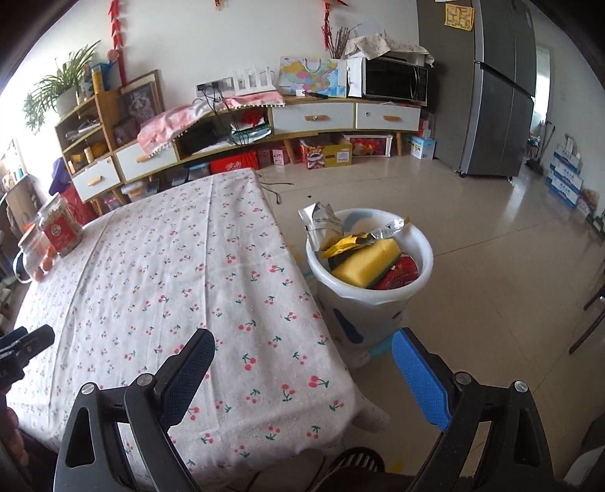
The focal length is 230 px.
Find the depth of the point at 215,271.
A: 11.6 inches
B: 17.2 inches
A
how far away is the point at 248,139 from the camera in this shot
A: 26.7 inches
B: 42.5 inches
B
How much distance separates the camera from the point at 216,120?
A: 68.8 inches
B: 44.4 inches
B
how about the point at 250,433, is it farther than 3 inches from the camera
A: No
B: Yes
B
What distance is the point at 269,275 from the camera at?
A: 11.5 inches
B: 3.3 inches
C: 6.2 inches
D: 1.8 inches
A
Camera-wise, the point at 371,262 or the point at 128,214, which is closer?
A: the point at 371,262
B: the point at 128,214
A
